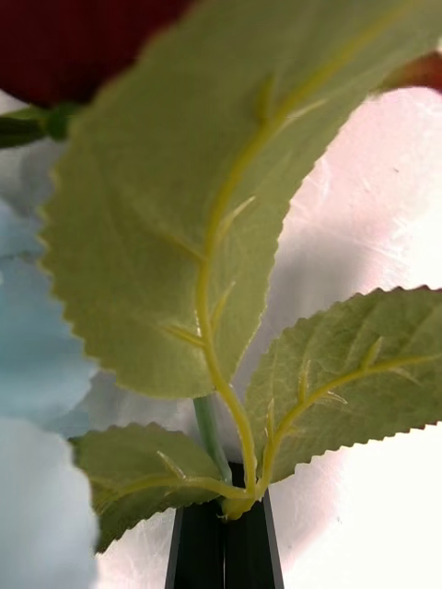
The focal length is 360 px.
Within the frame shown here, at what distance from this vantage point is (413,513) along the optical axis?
0.100 metres

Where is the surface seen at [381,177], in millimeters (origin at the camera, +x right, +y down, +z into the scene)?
(34, -25, 74)

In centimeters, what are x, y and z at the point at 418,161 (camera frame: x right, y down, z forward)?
(4.1, -2.7, 7.3)

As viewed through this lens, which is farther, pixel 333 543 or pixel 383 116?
pixel 333 543

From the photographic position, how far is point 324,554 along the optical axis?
0.345 feet

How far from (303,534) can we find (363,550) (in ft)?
0.061

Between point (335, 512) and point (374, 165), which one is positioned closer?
point (374, 165)

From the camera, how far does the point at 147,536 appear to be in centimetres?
10.5

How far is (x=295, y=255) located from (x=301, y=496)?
0.068 meters

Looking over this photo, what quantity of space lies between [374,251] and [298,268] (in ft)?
0.055

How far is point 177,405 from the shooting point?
0.278ft

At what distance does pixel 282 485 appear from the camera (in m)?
0.098

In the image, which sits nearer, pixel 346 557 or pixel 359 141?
pixel 359 141

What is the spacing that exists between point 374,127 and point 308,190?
0.017 meters

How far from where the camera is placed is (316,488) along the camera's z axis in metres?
0.098

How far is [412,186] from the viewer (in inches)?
2.94

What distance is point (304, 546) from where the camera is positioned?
0.104 meters

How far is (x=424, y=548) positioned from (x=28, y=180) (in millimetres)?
142

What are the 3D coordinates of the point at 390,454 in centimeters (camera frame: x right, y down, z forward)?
(4.6, 4.2, 9.4)

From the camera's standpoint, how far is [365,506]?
10.0 centimetres
